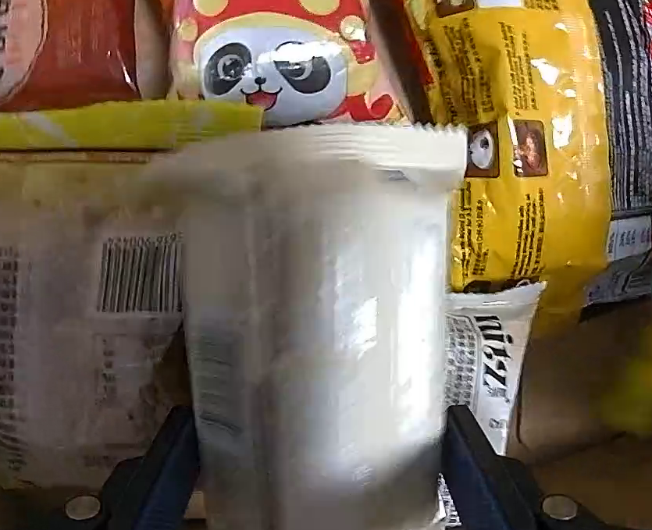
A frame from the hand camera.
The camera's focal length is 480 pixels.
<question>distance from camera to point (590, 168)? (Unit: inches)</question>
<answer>5 inches</answer>
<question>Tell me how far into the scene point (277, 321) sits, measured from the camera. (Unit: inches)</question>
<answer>3 inches</answer>
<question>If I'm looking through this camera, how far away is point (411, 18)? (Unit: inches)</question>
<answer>5 inches</answer>
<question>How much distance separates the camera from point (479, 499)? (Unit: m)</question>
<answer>0.08 meters</answer>
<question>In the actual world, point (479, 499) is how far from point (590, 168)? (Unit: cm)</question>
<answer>10 centimeters</answer>
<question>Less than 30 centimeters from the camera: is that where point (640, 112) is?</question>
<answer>Yes</answer>
